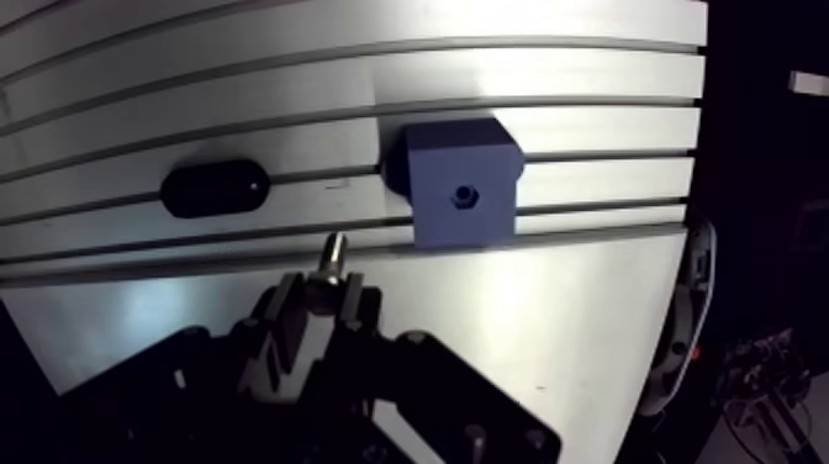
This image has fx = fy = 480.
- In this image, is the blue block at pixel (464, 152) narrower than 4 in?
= Yes
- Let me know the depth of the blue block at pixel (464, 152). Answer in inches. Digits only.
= 12.3
